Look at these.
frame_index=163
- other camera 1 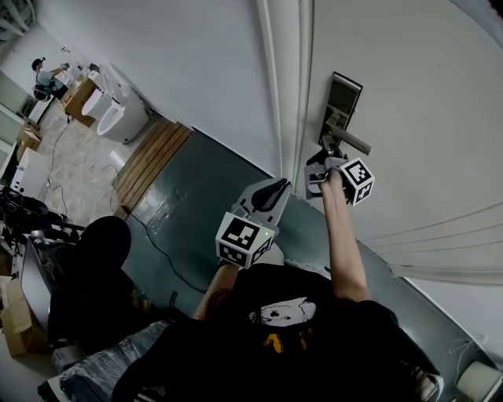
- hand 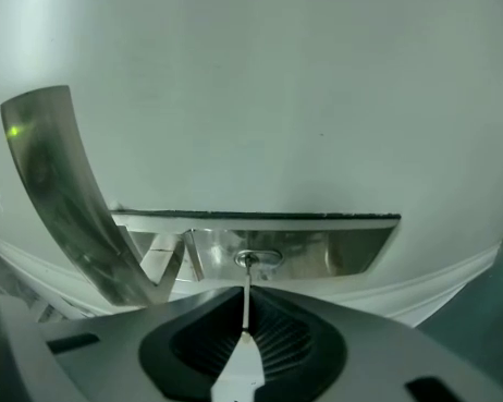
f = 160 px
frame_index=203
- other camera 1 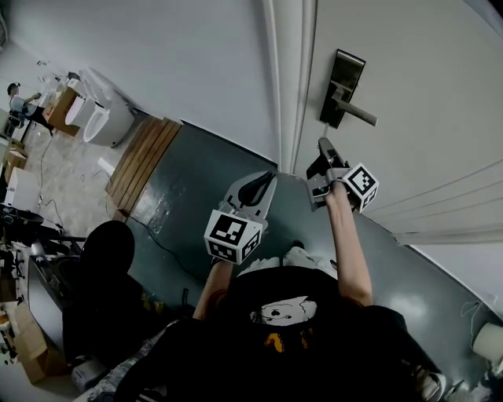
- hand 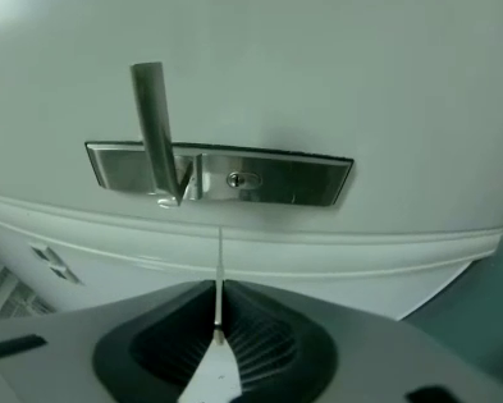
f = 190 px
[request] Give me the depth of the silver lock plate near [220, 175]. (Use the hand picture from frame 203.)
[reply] ~21.4 centimetres
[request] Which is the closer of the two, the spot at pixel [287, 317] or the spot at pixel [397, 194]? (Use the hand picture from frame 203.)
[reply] the spot at pixel [287, 317]
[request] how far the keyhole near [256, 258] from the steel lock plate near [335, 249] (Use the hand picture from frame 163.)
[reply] ~6.8 centimetres
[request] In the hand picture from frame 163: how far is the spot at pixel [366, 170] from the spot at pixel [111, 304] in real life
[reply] ~19.3 centimetres
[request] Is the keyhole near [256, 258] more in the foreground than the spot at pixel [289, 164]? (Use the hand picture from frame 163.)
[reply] nope
